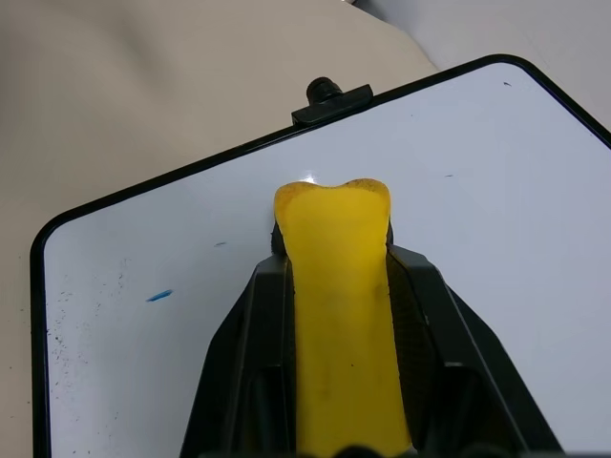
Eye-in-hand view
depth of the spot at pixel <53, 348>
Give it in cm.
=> 10.2 cm
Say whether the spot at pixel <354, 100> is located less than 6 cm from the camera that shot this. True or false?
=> false
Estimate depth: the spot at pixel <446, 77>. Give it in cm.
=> 13.9 cm
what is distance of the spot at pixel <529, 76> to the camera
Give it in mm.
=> 136 mm
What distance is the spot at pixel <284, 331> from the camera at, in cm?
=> 6.8 cm
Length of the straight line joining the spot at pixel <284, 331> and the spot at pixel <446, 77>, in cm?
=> 11.8 cm
